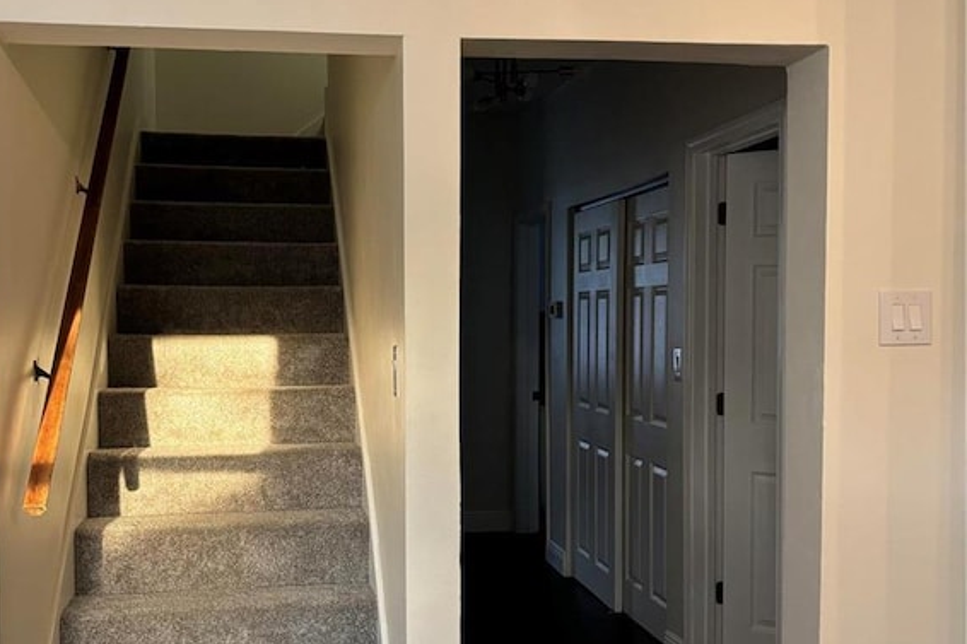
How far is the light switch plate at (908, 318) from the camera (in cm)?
238.1
